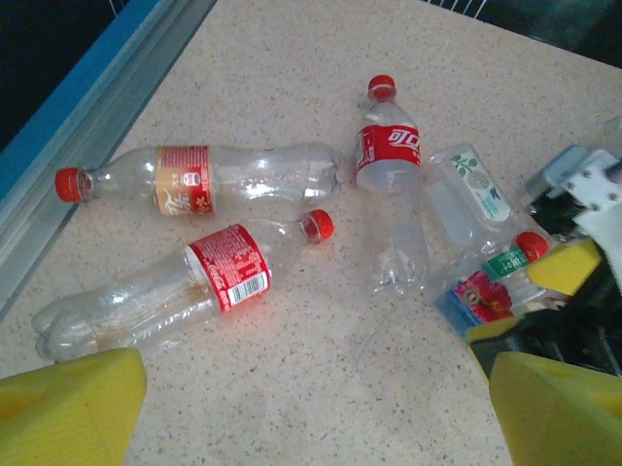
### Is the red cap at (x=381, y=87) nearer to the camera than the leaf-print label at (x=478, y=180), or the other way round?
The leaf-print label

### What is the maximum extent of the leaf-print label at (x=478, y=180)?
7.6cm

### How much is the width of the red cap at (x=381, y=87)?
2.9cm

